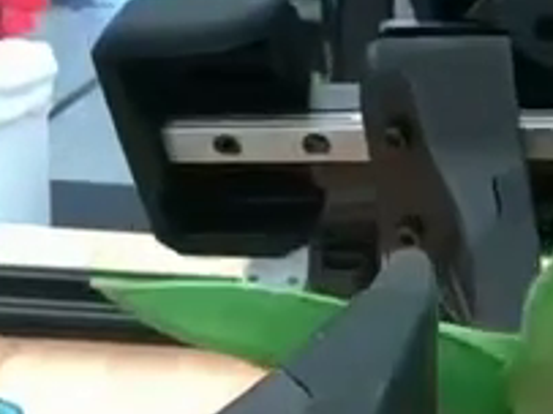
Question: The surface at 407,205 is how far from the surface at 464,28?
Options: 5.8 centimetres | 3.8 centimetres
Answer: 3.8 centimetres

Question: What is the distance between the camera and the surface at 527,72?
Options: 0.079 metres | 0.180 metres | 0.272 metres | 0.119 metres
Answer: 0.180 metres

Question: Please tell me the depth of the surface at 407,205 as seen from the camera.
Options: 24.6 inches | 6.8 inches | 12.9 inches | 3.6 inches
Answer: 6.8 inches

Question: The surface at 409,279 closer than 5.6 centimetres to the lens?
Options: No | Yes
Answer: No

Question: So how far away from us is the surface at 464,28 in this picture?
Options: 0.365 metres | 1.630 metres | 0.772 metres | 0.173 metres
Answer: 0.173 metres

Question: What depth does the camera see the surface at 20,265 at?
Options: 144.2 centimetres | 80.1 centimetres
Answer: 80.1 centimetres

